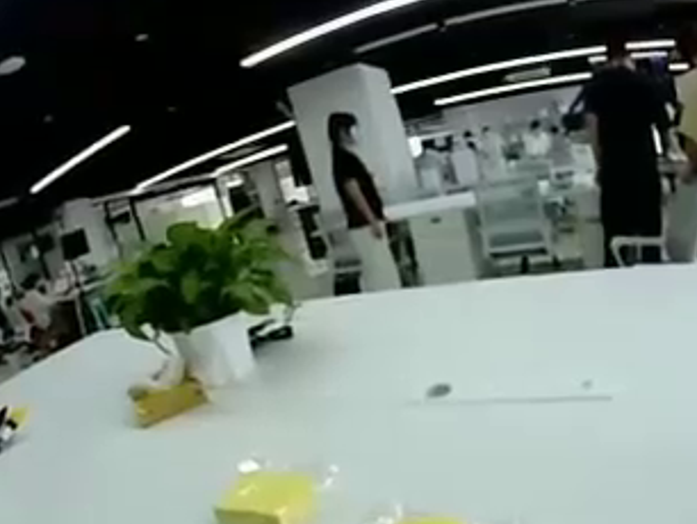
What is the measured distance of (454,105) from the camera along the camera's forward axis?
6.69m

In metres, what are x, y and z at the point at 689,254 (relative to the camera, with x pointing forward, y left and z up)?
(1.627, -1.408, 0.110)

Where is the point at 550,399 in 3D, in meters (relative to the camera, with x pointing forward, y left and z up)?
(0.564, -0.265, -0.165)

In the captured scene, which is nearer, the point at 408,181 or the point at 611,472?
the point at 611,472

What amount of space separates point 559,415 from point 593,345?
0.721 ft

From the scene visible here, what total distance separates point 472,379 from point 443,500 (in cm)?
27.1

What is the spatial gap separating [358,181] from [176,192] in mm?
3504

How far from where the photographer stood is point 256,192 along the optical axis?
6.04 m

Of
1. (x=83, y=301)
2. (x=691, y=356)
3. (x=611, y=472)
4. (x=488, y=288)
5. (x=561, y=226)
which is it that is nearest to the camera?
(x=611, y=472)

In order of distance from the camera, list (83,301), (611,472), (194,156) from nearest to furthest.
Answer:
(611,472), (83,301), (194,156)

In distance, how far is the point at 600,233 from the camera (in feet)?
9.40

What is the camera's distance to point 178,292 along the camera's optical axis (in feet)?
2.72

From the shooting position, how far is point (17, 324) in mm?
4947

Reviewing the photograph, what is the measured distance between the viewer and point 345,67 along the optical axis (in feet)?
19.83

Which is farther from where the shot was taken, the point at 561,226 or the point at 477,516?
the point at 561,226

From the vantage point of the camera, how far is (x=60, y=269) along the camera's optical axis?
217.34 inches

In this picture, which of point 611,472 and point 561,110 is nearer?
point 611,472

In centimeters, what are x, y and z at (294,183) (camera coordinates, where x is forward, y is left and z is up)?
(622.9, 67.6, 103.9)

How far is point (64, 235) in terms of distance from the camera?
539.0 centimetres

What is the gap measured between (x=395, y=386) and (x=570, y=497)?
0.37m

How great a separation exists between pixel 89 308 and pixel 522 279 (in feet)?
18.40

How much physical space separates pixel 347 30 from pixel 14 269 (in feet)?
16.52

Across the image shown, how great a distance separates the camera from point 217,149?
595.5 cm
